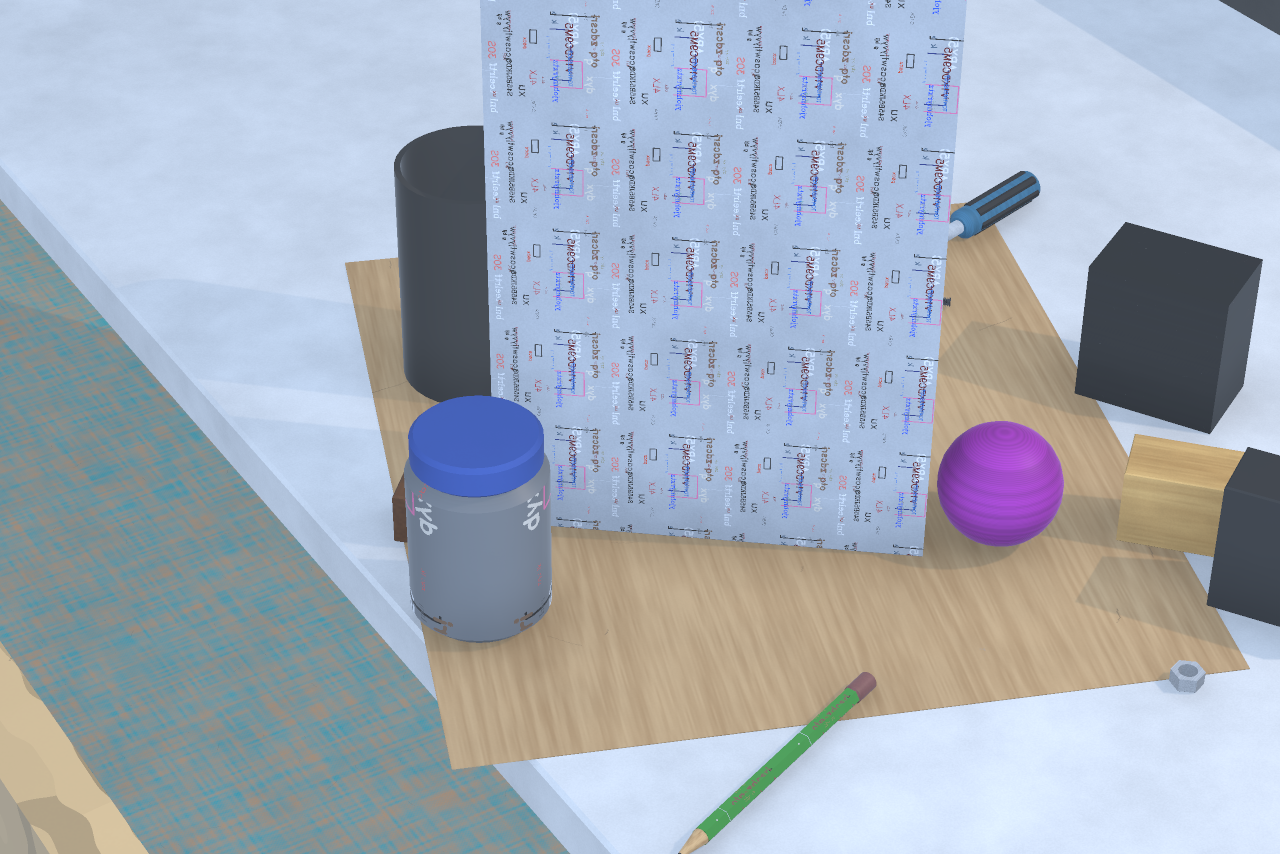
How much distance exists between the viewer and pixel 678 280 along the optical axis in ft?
4.008

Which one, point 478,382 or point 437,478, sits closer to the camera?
point 437,478

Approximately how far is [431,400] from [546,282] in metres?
0.177

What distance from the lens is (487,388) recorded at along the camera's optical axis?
4.523 ft

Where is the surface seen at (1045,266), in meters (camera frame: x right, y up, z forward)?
(0.212, 0.084, 1.495)

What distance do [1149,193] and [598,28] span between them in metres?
0.497

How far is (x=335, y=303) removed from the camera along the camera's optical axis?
57.52 inches

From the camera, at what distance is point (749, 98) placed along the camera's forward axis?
1167 mm

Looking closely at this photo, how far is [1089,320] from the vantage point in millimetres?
1371

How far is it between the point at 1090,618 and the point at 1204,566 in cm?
6.8

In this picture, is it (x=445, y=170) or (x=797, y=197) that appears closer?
(x=797, y=197)

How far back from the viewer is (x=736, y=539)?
1297 millimetres

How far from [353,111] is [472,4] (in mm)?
148

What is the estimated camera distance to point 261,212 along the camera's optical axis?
1535 millimetres

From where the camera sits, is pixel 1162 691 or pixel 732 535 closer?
pixel 1162 691

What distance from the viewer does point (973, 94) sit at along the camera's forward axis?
1.648m

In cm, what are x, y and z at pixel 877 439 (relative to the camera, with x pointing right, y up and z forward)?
(10.4, -0.5, 125.6)
